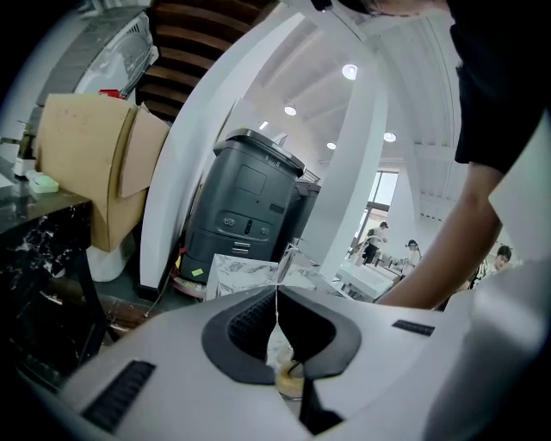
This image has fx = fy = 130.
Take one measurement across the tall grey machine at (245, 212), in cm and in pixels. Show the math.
Physical size ≈ 55.6 cm
Edge pixels: (196, 198), (283, 224)
Size in the image = √((283 − 196)² + (224 − 198)²) = 91 px
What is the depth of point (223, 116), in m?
1.03
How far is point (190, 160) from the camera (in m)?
0.60
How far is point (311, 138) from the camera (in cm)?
508.3
